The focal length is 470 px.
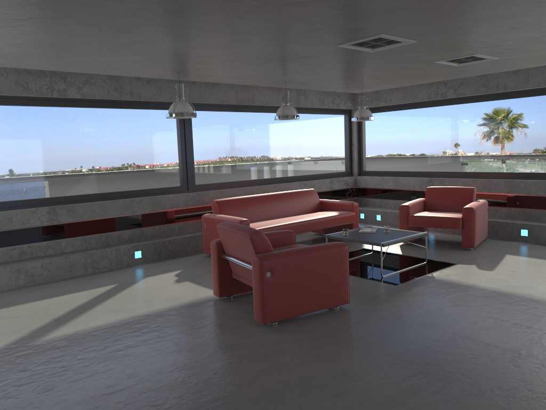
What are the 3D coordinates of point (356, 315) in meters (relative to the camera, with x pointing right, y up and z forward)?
(0.82, -1.07, 4.60)

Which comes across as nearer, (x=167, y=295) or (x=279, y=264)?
(x=279, y=264)

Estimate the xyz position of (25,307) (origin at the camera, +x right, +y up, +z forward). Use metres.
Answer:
(-2.74, -1.13, 5.25)

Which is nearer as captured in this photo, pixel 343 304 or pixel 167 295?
pixel 343 304

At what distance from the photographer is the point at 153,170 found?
766 cm

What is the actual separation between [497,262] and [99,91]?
6085 mm

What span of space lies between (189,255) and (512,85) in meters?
6.04

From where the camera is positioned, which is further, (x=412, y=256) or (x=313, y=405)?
(x=412, y=256)

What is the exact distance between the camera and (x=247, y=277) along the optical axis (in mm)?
4871

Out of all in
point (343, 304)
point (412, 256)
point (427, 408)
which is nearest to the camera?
point (427, 408)

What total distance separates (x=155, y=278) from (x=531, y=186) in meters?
6.18

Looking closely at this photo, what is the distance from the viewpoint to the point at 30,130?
6.45 metres

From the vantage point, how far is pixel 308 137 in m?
9.86

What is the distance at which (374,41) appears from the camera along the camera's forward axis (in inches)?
185

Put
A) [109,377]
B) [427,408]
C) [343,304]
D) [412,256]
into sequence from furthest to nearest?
[412,256], [343,304], [109,377], [427,408]

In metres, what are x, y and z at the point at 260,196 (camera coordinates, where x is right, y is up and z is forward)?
(-0.21, 0.15, 7.97)

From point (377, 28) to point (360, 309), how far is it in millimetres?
2665

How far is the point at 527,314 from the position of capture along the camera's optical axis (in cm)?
446

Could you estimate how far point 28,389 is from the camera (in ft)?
11.0

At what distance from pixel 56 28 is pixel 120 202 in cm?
377

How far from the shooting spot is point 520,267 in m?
6.12

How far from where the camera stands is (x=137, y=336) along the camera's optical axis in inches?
169

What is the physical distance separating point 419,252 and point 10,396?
5.67 metres
